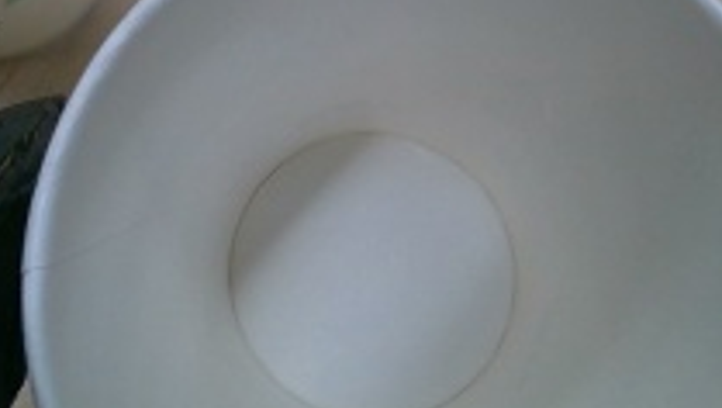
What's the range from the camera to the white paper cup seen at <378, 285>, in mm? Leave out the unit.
136

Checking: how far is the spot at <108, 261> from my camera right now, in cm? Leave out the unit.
8.2

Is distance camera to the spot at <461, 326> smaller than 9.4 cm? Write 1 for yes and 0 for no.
0

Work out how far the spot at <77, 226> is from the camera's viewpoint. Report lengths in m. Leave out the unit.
0.075

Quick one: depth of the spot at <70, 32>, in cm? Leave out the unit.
14.4

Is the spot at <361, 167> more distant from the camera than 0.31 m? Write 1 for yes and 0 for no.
0

